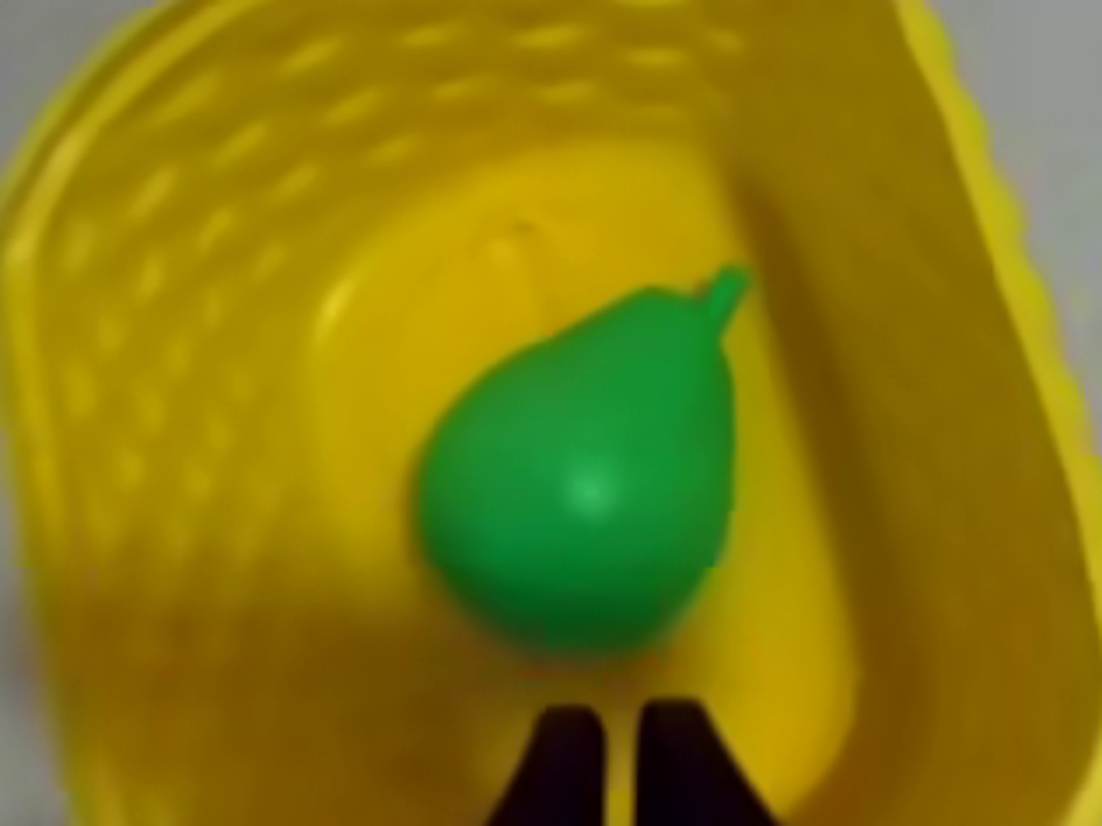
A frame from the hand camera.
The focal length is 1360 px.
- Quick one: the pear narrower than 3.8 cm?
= No
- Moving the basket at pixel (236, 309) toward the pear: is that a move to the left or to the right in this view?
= right
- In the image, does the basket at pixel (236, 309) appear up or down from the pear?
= up
